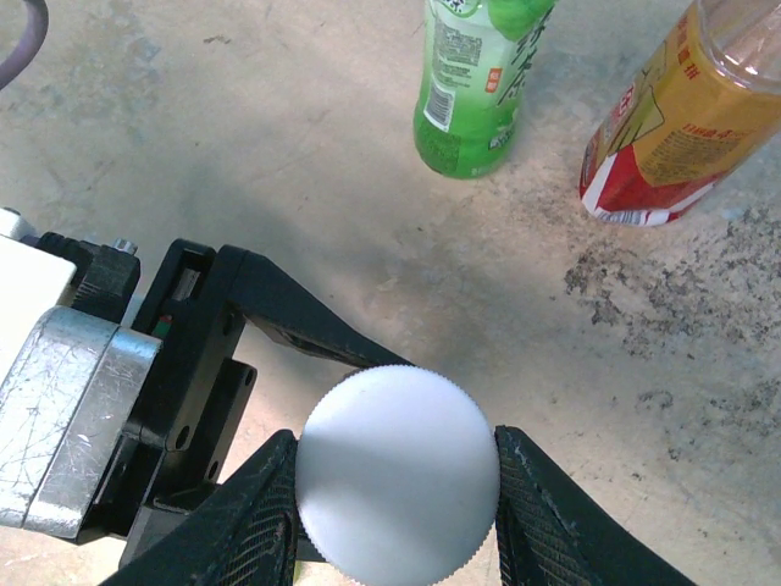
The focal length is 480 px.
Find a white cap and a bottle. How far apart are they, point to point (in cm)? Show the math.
White cap: at (397, 463), depth ~ 8.7 cm
Bottle: at (701, 106), depth ~ 20.9 cm
Gap in the image plane ~ 17.6 cm
Depth gap = 20.9 - 8.7 = 12.2 cm
Distance = sqrt(gap in the image plane**2 + depth gap**2) = sqrt(17.6**2 + 12.2**2) = 21.4 cm
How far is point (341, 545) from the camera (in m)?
0.084
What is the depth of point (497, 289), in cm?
31.2
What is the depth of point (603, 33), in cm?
36.9
